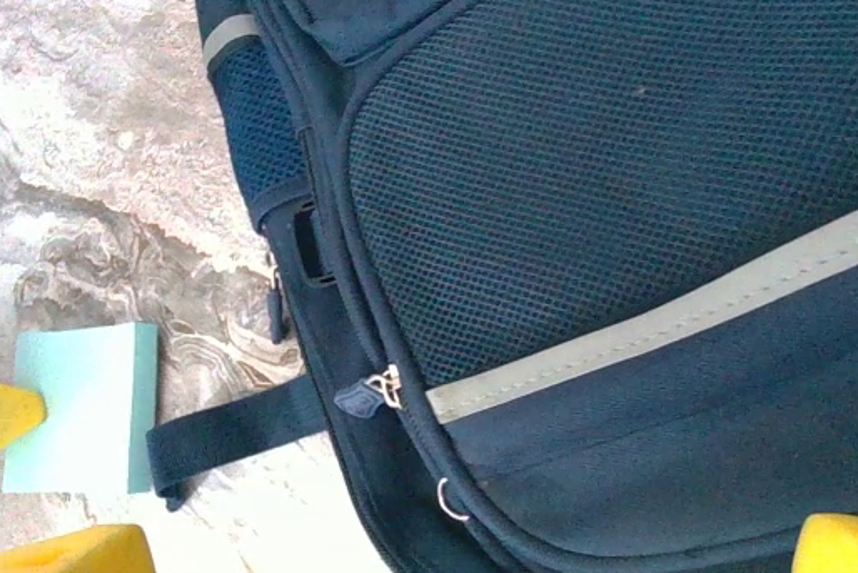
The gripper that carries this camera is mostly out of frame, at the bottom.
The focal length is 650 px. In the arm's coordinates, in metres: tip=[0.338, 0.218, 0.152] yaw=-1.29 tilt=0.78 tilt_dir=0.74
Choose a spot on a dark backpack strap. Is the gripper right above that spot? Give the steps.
Dark backpack strap: pixel (241, 430)
Going straight down, the gripper lands at: (586, 513)
Offset right in the picture ≈ -0.159 m
Offset up in the picture ≈ 0.024 m
Picture right, in the arm's axes = (cos(yaw), sin(yaw)) = (cos(-1.29), sin(-1.29)) = (0.277, -0.961)
Picture up, in the arm's axes = (-sin(yaw), cos(yaw)) = (0.961, 0.277)
Move = offset right × picture right + offset up × picture up = -0.159 × (0.277, -0.961) + 0.024 × (0.961, 0.277) = (-0.021, 0.159) m
Target = tip + move = (0.338, 0.218) + (-0.021, 0.159) = (0.317, 0.377) m
Distance to move = √((-0.021)² + 0.159²) = 0.160 m
Lined up (within 0.02 m)? 0.160 ≥ 0.02, so no
